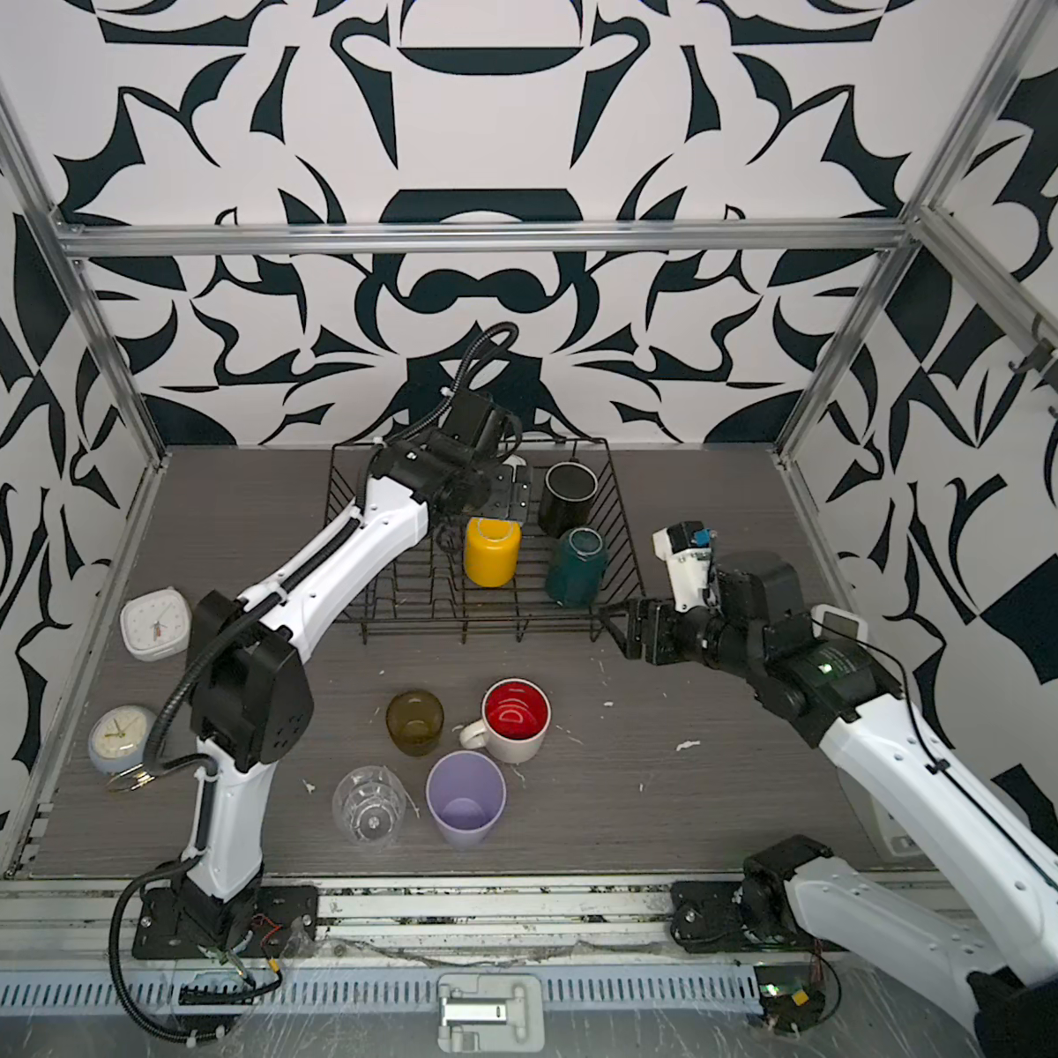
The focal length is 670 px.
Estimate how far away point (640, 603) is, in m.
0.69
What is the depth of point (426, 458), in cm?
64.3
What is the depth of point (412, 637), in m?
0.99
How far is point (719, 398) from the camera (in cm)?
119.8
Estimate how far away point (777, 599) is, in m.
0.57
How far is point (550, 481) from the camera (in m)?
1.02
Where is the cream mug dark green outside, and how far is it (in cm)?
(580, 553), 92.1 cm
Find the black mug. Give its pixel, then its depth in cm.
(570, 488), 101.8 cm
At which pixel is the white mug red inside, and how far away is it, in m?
(516, 718), 0.896 m
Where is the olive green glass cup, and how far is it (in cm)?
(414, 720), 89.5 cm
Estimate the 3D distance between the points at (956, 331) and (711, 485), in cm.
44.2
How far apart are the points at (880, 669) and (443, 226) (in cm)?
76.7
